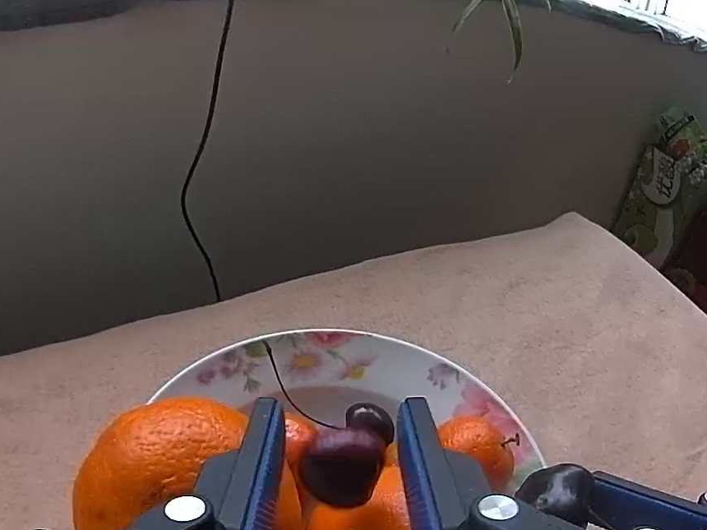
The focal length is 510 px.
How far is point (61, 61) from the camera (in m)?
0.29
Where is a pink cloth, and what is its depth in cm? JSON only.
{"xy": [586, 351], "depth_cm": 29.5}
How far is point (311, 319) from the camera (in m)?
0.30
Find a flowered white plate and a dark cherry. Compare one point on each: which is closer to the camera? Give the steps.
Flowered white plate: at (330, 369), depth ≈ 23.8 cm
Dark cherry: at (339, 469), depth ≈ 11.5 cm
Depths: 11.5 < 23.8
Answer: dark cherry
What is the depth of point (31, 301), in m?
0.37
